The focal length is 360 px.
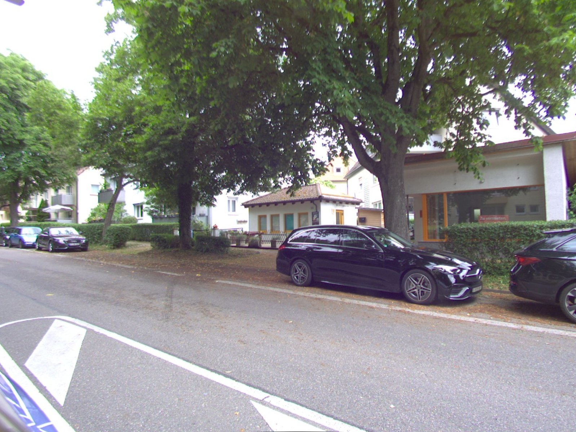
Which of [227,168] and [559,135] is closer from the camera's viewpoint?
[559,135]

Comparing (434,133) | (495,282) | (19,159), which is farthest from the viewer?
(19,159)

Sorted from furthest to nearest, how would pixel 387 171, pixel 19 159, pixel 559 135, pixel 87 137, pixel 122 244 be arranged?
1. pixel 19 159
2. pixel 122 244
3. pixel 87 137
4. pixel 559 135
5. pixel 387 171

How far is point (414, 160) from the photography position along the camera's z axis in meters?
14.2

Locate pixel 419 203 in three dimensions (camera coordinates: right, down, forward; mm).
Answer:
(6067, -572, 16326)

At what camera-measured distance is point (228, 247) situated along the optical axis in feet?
51.7

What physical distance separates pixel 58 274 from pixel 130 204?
84.6ft

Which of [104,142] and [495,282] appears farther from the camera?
[104,142]

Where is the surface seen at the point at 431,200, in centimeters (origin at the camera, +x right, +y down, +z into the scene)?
(623, -66, 1542)

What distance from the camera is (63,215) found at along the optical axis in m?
46.6

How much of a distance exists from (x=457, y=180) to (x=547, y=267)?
901cm

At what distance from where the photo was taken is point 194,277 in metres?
10.1

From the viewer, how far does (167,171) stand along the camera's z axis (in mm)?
13502

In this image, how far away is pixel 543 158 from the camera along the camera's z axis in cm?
1202

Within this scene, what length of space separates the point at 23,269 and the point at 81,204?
35.2 metres

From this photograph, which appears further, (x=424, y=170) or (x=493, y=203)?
(x=493, y=203)

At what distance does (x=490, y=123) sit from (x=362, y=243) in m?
4.44

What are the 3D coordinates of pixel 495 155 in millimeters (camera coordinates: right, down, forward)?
(7412, -2095, 12593)

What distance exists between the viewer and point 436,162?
45.7ft

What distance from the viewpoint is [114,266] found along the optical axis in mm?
13023

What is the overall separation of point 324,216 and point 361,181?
14276 mm

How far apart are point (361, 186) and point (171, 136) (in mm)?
24905

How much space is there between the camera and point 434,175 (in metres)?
14.4
